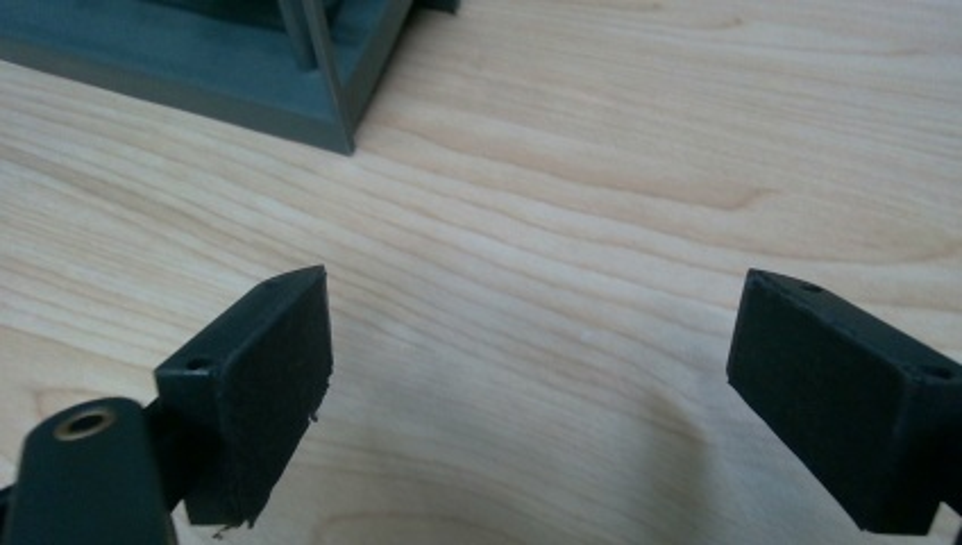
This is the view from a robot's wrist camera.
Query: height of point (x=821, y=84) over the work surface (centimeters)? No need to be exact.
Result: 0 cm
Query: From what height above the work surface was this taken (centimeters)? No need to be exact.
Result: 11 cm
